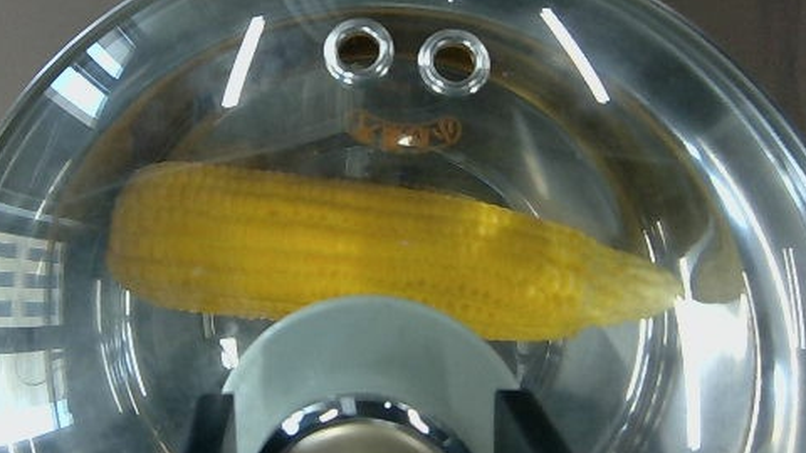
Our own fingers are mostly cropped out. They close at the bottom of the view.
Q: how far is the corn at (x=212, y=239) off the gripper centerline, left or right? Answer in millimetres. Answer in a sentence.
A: The sideways correction needed to align the end effector with the corn at (x=212, y=239) is 41 mm to the left.
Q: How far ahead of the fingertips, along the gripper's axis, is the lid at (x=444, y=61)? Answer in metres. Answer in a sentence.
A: The fingertips would draw even with the lid at (x=444, y=61) after a forward move of 0.07 m.
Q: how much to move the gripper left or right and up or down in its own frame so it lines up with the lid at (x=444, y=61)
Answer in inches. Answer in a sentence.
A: The in-plane displacement from the gripper axis to the lid at (x=444, y=61) amounts to 1 in to the right and 3 in up.
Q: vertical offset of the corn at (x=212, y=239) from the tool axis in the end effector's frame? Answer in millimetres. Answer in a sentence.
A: The TCP, moving up or down in the gripper's own frame to center on the corn at (x=212, y=239), needs to go 23 mm up.
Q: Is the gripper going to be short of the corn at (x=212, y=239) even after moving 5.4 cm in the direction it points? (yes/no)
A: Yes
